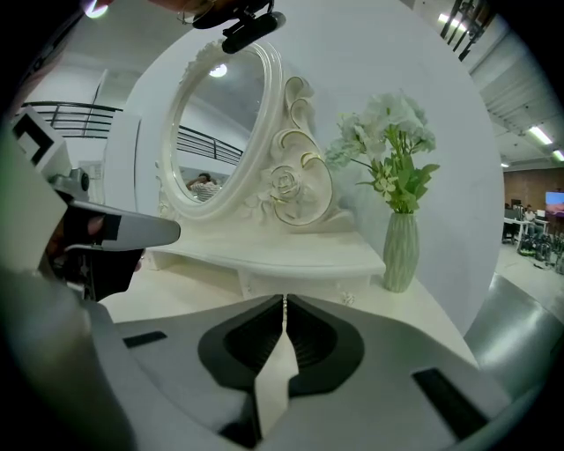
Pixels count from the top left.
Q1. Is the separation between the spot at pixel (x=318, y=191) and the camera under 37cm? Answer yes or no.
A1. yes

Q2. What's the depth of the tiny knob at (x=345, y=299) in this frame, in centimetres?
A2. 13.0cm

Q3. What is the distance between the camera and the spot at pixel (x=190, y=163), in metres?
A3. 3.114m

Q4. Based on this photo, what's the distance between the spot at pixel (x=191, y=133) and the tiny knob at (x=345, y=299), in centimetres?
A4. 486.6cm

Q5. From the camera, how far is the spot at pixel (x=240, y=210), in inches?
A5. 11.7in

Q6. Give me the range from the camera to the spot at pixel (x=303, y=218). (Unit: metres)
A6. 0.241m

